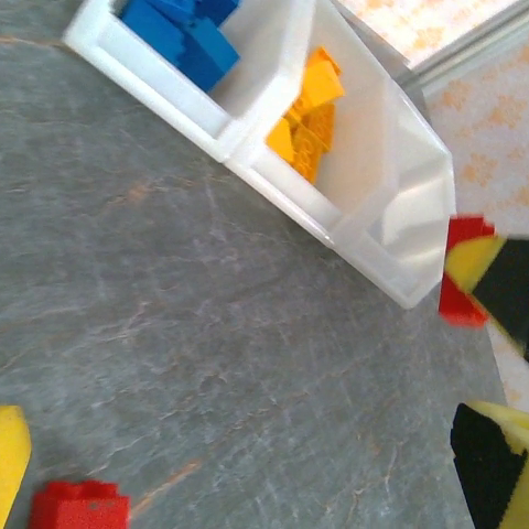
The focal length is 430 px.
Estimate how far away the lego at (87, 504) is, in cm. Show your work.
Real span ≈ 4.2 cm
Edge pixels: (32, 504), (129, 504)
Span in the image = 129 − 32 = 97 px
Distance from the camera = focal length × real span / span in the image = 430 × 4.2 / 97 = 18.6 cm
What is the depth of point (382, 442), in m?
0.376
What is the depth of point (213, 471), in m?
0.256
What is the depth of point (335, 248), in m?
0.358
